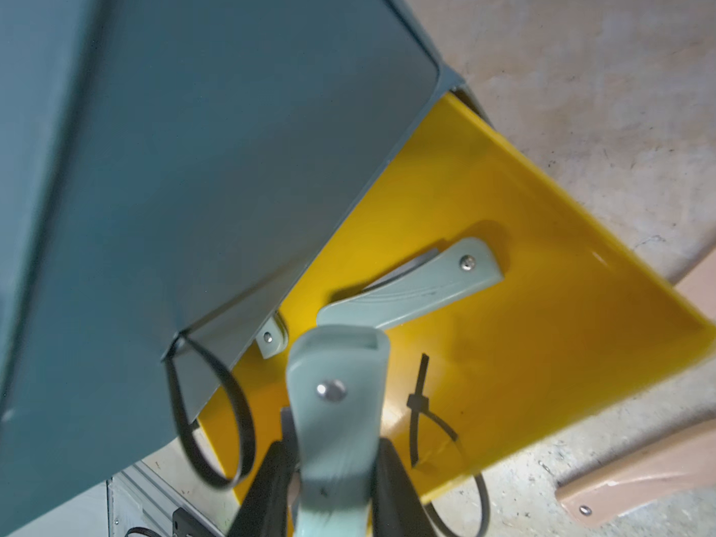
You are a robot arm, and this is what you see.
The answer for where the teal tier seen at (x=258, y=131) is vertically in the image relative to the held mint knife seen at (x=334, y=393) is up.
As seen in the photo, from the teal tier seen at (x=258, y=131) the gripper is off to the right.
